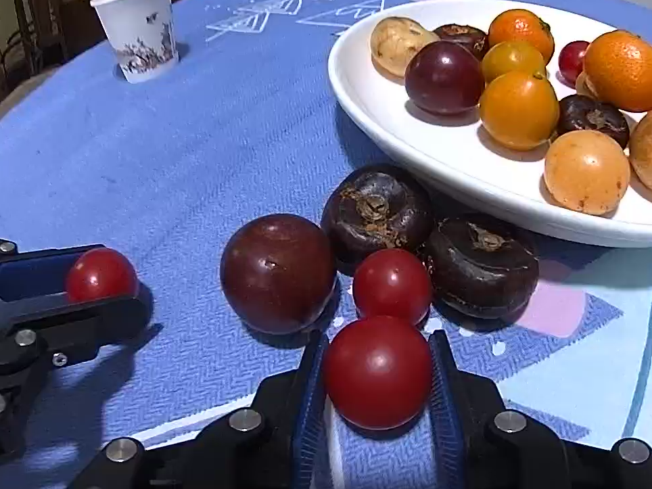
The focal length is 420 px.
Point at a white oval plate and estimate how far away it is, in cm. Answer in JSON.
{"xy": [614, 223], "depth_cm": 12.1}
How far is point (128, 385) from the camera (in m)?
0.127
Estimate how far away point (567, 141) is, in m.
0.156
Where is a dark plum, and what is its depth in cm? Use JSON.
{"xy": [277, 274], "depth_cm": 12.1}
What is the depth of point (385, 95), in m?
0.223
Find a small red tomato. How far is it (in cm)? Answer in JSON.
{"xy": [392, 287], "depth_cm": 12.8}
